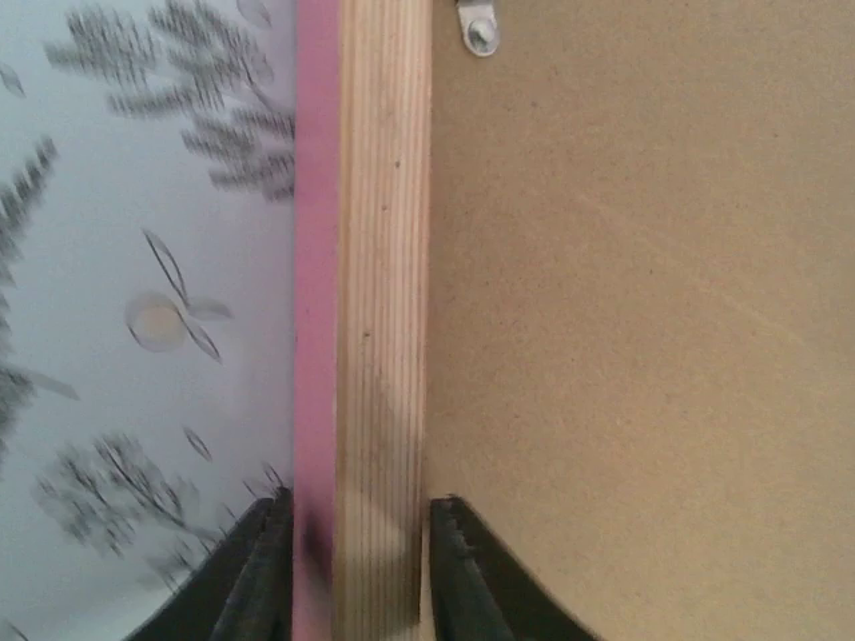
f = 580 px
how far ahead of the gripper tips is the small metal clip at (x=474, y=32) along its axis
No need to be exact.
About 5 cm along the axis.

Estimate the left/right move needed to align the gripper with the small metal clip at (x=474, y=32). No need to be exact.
2 cm right, approximately.

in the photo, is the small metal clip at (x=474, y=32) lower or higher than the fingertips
In the photo, the small metal clip at (x=474, y=32) appears higher than the fingertips.

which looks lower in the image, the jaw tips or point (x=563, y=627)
In the image, point (x=563, y=627) appears lower than the jaw tips.

